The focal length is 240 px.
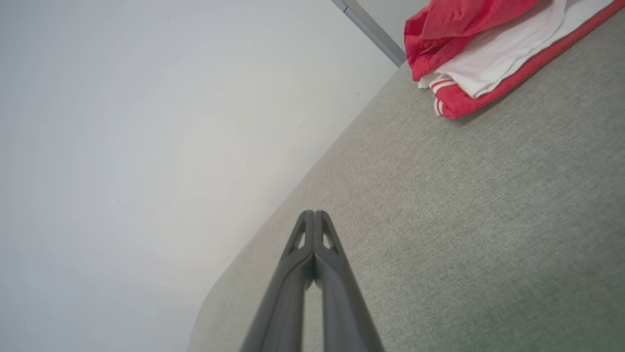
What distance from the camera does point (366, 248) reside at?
0.220 meters

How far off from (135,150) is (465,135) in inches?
27.26

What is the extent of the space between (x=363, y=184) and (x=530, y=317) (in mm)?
184

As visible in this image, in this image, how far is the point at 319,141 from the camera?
25.25 inches

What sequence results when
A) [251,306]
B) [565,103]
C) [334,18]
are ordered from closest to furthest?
[565,103]
[251,306]
[334,18]

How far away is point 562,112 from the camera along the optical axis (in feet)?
0.468

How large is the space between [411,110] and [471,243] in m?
0.169

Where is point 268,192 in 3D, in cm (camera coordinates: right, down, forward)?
(-12.3, -0.4, 67.9)

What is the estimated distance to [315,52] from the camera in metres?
0.541

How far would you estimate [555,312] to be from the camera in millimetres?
109

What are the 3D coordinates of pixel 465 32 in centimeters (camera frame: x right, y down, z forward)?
(12.5, -13.3, 19.2)

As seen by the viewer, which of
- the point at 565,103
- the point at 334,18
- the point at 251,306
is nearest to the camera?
the point at 565,103

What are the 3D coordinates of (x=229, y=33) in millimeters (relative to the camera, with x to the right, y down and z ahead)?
(-175, -340, 503)

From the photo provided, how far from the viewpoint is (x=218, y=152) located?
624mm

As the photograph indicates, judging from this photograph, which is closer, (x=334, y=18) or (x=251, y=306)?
(x=251, y=306)

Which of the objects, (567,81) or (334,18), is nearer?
(567,81)

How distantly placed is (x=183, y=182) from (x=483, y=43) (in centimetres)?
66.8

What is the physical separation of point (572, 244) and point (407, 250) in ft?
0.305

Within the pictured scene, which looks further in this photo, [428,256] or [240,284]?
[240,284]

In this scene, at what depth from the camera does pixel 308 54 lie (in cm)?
54.0

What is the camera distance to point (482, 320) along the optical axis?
13.1cm

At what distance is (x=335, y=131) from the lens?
0.636 metres

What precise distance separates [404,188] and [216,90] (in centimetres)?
51.6
